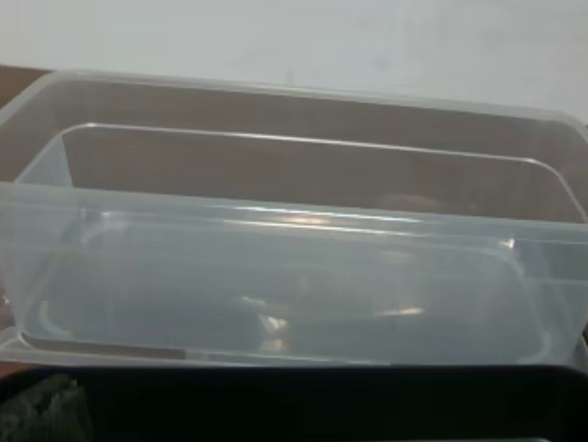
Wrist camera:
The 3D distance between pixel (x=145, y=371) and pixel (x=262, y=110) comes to 168 millimeters.
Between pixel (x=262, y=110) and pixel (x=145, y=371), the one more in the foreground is pixel (x=145, y=371).
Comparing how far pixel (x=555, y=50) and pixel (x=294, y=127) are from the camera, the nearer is pixel (x=294, y=127).
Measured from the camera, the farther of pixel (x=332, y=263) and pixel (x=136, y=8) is pixel (x=136, y=8).
